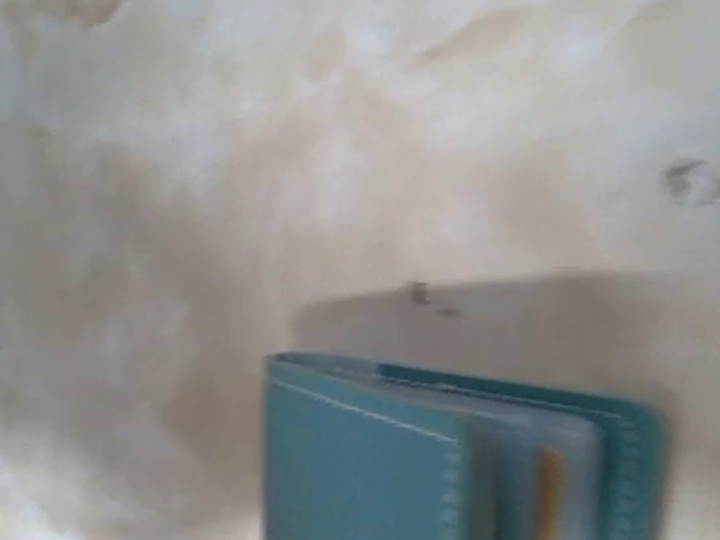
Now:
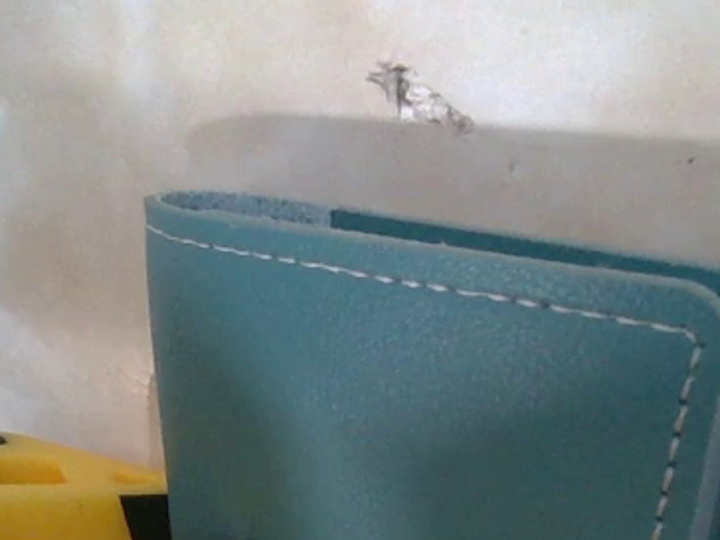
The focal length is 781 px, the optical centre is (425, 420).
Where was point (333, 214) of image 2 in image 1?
[380, 367]
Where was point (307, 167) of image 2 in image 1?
[364, 339]
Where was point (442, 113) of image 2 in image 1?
[439, 308]
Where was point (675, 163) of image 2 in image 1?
[565, 334]
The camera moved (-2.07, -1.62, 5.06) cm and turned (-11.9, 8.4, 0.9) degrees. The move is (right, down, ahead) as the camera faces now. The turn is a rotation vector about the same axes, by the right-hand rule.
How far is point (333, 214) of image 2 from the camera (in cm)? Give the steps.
Same point in image 1: (380, 367)
Lens distortion: small
Corrected for the turn = (380, 367) rotated by (11.9, -8.4, -0.9) degrees = (257, 198)
Shift in x = 257 - 333 = -76 px
Pixels from centre = 257 - 425 = -168 px
Depth = (focal length × move right - pixels from centre × move ahead) / shift = (781 × (-2.07) - (-168) × 5.06) / (-76) = (-1616.67 - (-850.08)) / (-76) = -766.59 / (-76) = 10.1 cm
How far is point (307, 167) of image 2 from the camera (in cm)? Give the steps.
Same point in image 1: (364, 339)
Lens distortion: small
Corrected for the turn = (364, 339) rotated by (11.9, -8.4, -0.9) degrees = (238, 167)
Shift in x = 238 - 307 = -69 px
Pixels from centre = 238 - 425 = -187 px
Depth = (focal length × move right - pixels from centre × move ahead) / shift = (781 × (-2.07) - (-187) × 5.06) / (-69) = (-1616.67 - (-946.22)) / (-69) = -670.45 / (-69) = 9.7 cm
